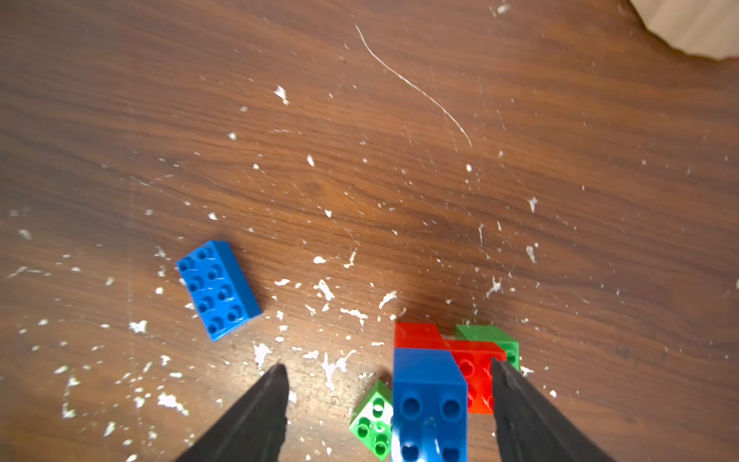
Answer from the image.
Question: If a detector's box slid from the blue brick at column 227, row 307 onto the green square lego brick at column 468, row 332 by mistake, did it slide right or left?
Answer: right

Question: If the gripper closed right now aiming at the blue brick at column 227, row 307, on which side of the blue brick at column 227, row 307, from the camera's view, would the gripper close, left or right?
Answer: right

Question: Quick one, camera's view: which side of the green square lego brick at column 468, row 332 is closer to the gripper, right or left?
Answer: left

